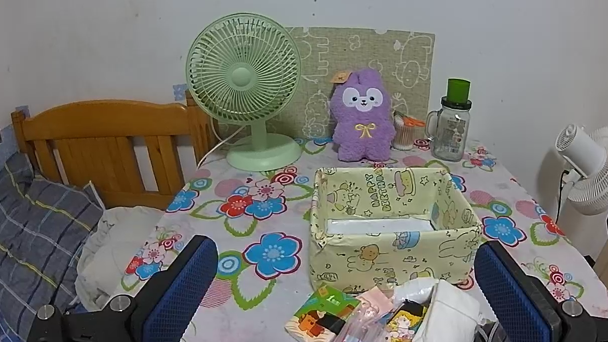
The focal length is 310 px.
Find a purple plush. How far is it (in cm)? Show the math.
Pixel: (359, 103)
Edges: (335, 118), (391, 112)
Size in the image = √((391 − 335)² + (118 − 112)²) = 56 px
Real size ≈ 12.9 cm
Depth = focal length × real size ÷ size in the image = 310 × 12.9 ÷ 56 = 71.4 cm
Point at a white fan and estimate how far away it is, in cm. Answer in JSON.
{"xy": [605, 157], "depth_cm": 65.9}
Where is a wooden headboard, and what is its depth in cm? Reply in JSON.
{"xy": [91, 135], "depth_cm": 72.9}
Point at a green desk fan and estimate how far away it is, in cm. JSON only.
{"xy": [242, 67], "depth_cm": 50.4}
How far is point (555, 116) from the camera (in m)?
0.819
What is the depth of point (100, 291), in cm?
40.8
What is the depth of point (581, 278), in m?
0.335
